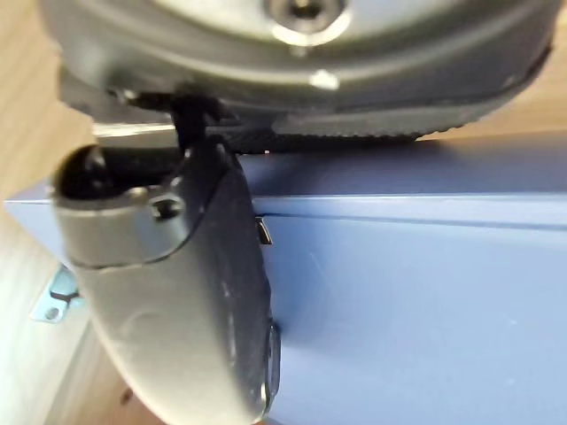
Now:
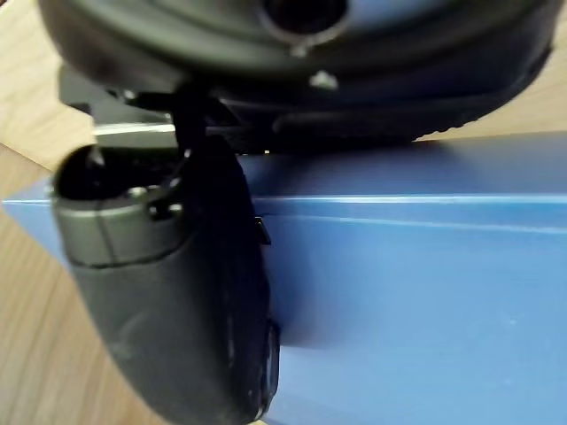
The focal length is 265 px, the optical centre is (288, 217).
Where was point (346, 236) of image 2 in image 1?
moved
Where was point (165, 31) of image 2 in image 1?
on the gripper
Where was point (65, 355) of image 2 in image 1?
hidden
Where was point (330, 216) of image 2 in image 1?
moved
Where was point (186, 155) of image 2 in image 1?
on the gripper
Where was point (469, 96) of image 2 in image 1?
on the gripper
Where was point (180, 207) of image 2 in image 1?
on the gripper
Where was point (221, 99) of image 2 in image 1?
on the gripper
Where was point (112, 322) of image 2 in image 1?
on the gripper
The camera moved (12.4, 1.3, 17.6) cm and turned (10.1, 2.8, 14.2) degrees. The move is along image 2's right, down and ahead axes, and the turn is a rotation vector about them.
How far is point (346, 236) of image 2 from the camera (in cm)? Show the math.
Match in image 1: it moved, so can't triangulate
Estimated depth ≈ 6.7 cm
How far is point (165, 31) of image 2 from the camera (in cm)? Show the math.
Match in image 1: it moves with the camera, so can't triangulate
Estimated depth ≈ 3.6 cm
